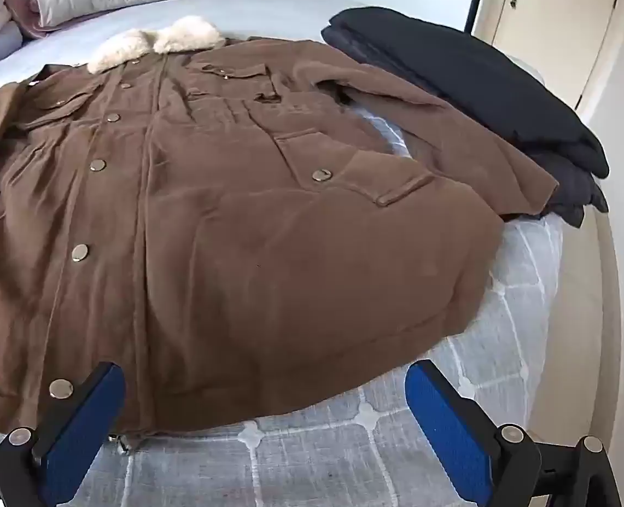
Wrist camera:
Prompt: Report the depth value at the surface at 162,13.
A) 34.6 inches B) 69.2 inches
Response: A) 34.6 inches

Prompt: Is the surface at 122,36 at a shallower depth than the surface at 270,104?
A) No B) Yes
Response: A) No

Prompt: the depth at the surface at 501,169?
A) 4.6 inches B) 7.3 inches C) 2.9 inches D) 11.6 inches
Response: D) 11.6 inches

